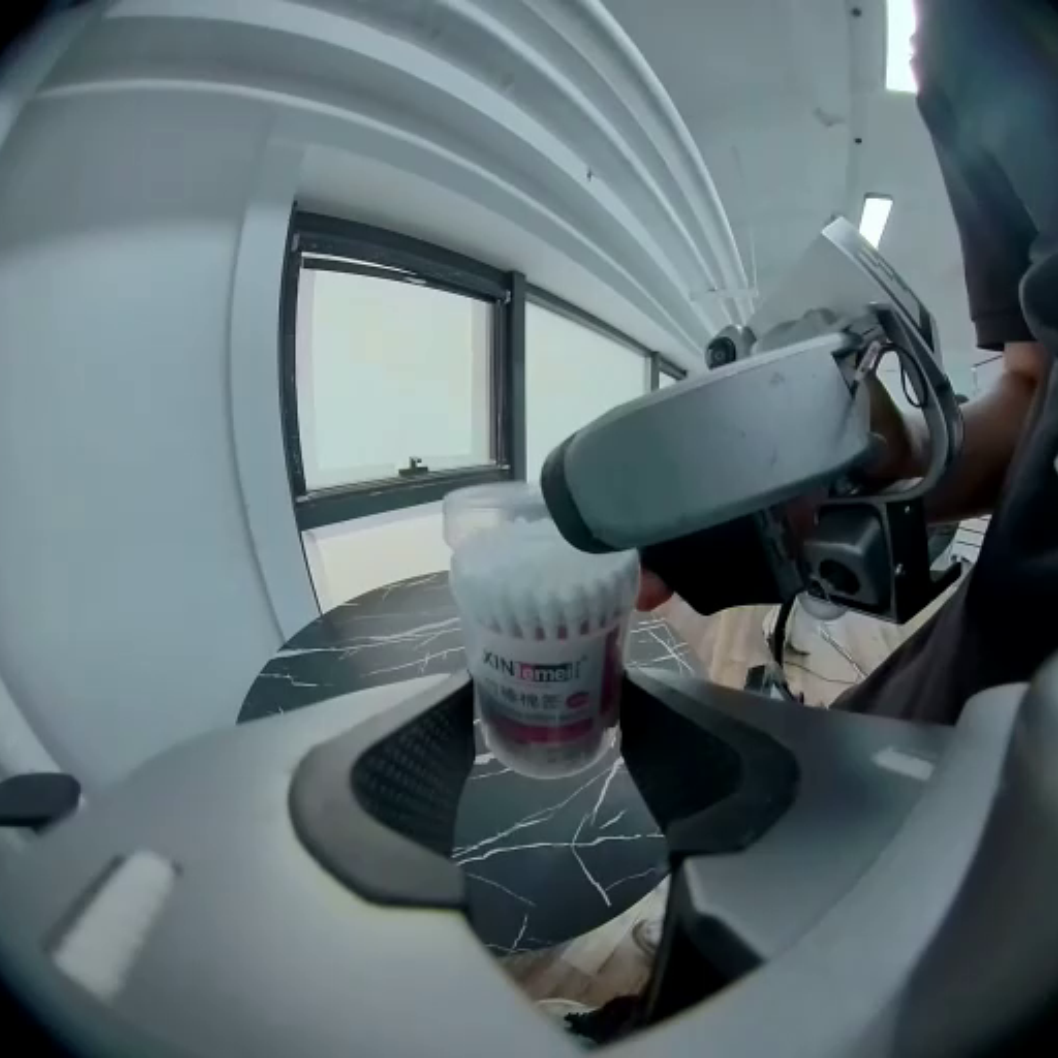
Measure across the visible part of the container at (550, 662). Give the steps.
Real size ≈ 4.3 cm
Opposite edges: (466, 637), (628, 621)
Apparent size = sqrt((628 - 466)^2 + (637 - 621)^2) = 163 px
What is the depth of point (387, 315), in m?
0.87
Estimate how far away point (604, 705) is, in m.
0.08
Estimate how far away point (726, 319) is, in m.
2.04
